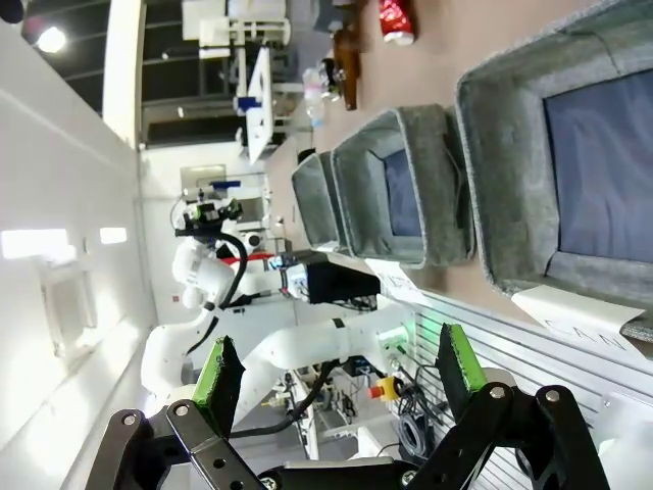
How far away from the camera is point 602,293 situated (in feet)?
0.919

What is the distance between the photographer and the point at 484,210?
35.0 cm

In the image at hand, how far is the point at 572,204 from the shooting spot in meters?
0.315

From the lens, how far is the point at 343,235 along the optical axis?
30.82 inches

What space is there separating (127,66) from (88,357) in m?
4.491

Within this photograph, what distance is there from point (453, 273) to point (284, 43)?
4586mm

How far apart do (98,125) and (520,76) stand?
4478mm

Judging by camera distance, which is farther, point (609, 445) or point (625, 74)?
point (609, 445)

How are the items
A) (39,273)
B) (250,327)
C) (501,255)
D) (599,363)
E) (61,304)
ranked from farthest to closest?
(250,327) > (61,304) > (39,273) > (599,363) > (501,255)

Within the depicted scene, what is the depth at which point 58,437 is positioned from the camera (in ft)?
5.781

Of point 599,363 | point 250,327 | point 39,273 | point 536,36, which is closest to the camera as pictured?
point 536,36

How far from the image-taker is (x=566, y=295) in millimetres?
278

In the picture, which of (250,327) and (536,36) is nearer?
(536,36)

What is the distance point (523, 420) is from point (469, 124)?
12.29 inches

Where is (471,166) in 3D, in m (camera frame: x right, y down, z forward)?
(0.141, -0.083, 0.339)

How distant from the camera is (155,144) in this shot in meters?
5.256

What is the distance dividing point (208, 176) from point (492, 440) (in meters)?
5.912

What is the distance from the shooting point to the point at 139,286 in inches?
180.37

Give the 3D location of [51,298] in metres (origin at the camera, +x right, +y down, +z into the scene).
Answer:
(-2.003, 0.338, 2.181)

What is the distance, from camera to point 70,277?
2.578 m

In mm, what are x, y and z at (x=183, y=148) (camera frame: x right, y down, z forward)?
(-2248, -1620, 5400)

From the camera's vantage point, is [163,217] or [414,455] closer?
[414,455]

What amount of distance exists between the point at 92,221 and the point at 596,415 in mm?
3960
